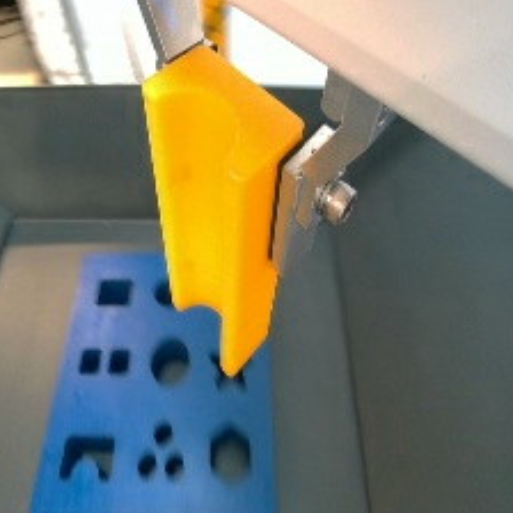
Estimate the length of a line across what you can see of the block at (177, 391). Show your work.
Actual size: about 22.3 cm
Endpoints: (59, 386), (269, 395)
Size in pixels = sqrt((269 - 59)^2 + (395 - 386)^2) = 210 px
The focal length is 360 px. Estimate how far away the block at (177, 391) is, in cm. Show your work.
Depth = focal length * actual size / size in pixels = 360 * 22.3 / 210 = 38.2 cm
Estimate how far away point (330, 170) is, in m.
0.10
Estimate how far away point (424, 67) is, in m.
0.06
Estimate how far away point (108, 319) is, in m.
0.41
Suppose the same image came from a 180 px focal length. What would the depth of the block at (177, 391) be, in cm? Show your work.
Depth = focal length * actual size / size in pixels = 180 * 22.3 / 210 = 19.1 cm
